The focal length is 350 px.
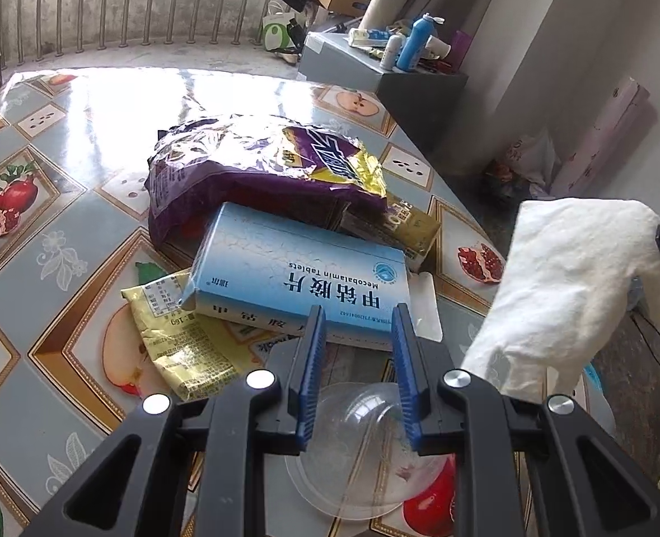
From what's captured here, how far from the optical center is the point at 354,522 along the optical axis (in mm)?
154

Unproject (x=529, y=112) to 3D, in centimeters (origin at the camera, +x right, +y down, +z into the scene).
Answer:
(87.0, -66.9, 120.5)

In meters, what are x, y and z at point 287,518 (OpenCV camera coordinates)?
(-0.026, 0.135, 0.148)

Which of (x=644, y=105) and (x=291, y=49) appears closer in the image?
(x=644, y=105)

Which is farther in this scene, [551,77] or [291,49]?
[291,49]

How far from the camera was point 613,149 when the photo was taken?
1.08m

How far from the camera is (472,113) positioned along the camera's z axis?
48.21 inches

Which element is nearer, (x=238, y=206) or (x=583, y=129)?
(x=238, y=206)

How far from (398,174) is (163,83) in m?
0.34

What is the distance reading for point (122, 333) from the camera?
0.609ft

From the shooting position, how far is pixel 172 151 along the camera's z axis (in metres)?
0.24

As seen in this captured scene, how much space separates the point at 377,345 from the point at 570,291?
119mm

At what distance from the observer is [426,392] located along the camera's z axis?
0.08 m

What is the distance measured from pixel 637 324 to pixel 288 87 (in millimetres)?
1646

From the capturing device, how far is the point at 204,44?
1667 millimetres

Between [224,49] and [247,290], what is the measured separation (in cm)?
205.6

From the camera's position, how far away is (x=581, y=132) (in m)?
1.26
